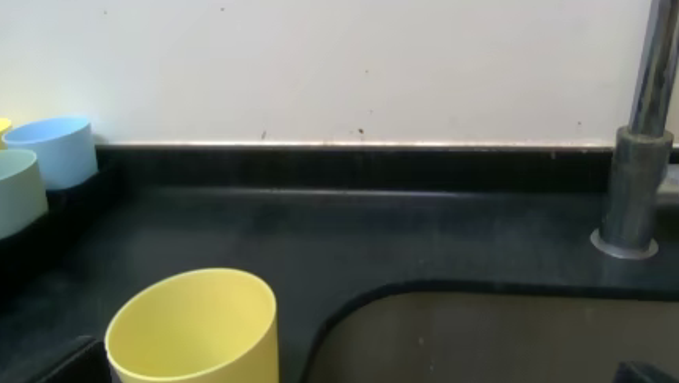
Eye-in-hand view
how far away is the plain off-white wall at 330,16 from the camera in this shot
Use mm. Digits only.
Answer: 455
Which of the two, point 235,134 or the upright metal faucet at 664,33, is further from the camera?
Answer: point 235,134
Determine whether point 610,8 is located at a distance greater than 200 millimetres from the camera.
Answer: yep
Looking at this photo, is point 649,40 or point 279,147 farther from where the picture was taken?
Answer: point 279,147
What is the true 3D distance from the plain off-white wall at 330,16 to the upright metal faucet at 664,33? Use mm. Digits only.
Answer: 259
